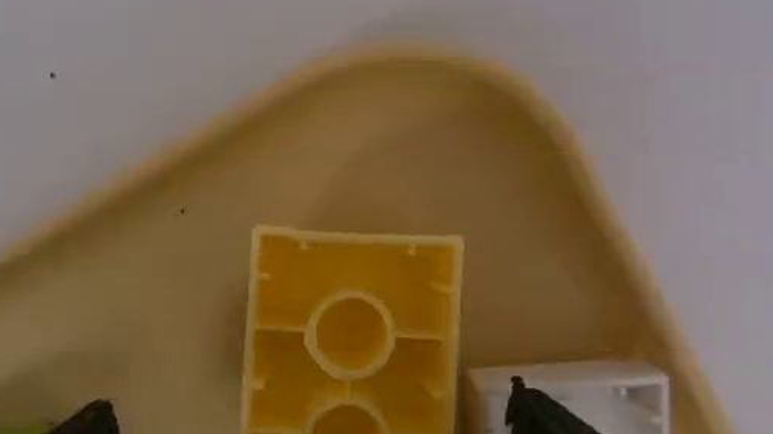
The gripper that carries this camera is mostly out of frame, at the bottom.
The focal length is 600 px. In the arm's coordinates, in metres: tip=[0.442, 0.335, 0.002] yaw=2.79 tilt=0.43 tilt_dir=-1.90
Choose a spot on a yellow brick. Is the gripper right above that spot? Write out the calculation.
Yellow brick: at (350, 351)
Going straight down, the gripper lands at: (315, 427)
Gap right in the image ≈ 0.005 m
Gap up in the image ≈ 0.012 m
Image right, in the arm's axes = (cos(yaw), sin(yaw)) = (cos(2.79), sin(2.79)) = (-0.939, 0.344)
Image up, in the arm's axes = (-sin(yaw), cos(yaw)) = (-0.344, -0.939)
Move = gap right · image right + gap up · image up = 0.005 · (-0.939, 0.344) + 0.012 · (-0.344, -0.939) = (-0.009, -0.010) m
Target = tip + move = (0.442, 0.335) + (-0.009, -0.010) = (0.433, 0.325) m
Length of the move = √((-0.009)² + (-0.010)²) = 0.013 m
Lined up (within 0.02 m)? 0.013 < 0.02, so yes
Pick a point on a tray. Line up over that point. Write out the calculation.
Tray: at (575, 181)
Going straight down, the gripper lands at: (315, 427)
Gap right in the image ≈ 0.049 m
Gap up in the image ≈ 0.039 m
Image right, in the arm's axes = (cos(yaw), sin(yaw)) = (cos(2.79), sin(2.79)) = (-0.939, 0.344)
Image up, in the arm's axes = (-sin(yaw), cos(yaw)) = (-0.344, -0.939)
Move = gap right · image right + gap up · image up = 0.049 · (-0.939, 0.344) + 0.039 · (-0.344, -0.939) = (-0.059, -0.020) m
Target = tip + move = (0.442, 0.335) + (-0.059, -0.020) = (0.383, 0.315) m
Length of the move = √((-0.059)² + (-0.020)²) = 0.062 m
Lined up to begin with (within 0.02 m)? 0.062 ≥ 0.02, so no
